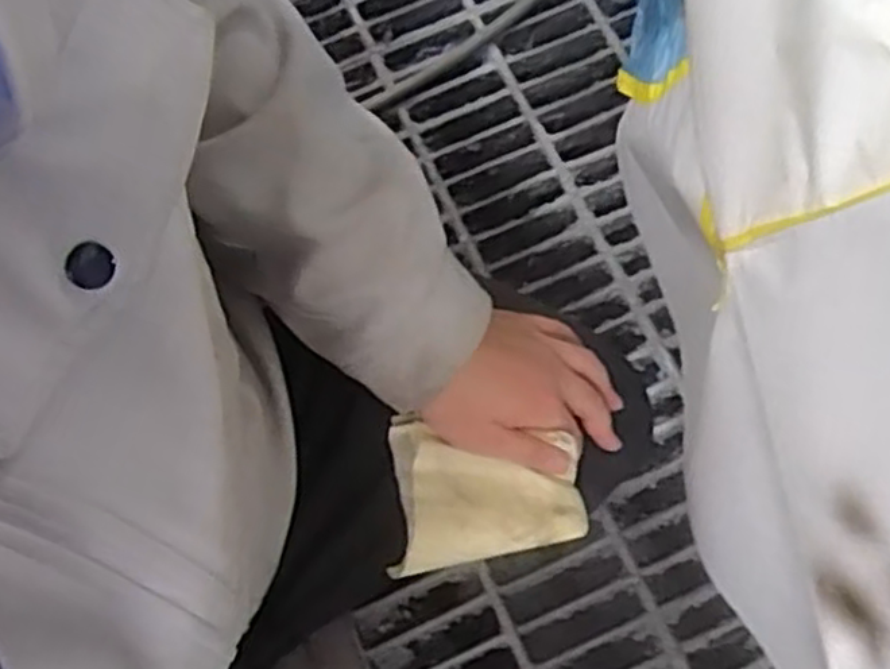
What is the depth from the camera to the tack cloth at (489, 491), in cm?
59.7
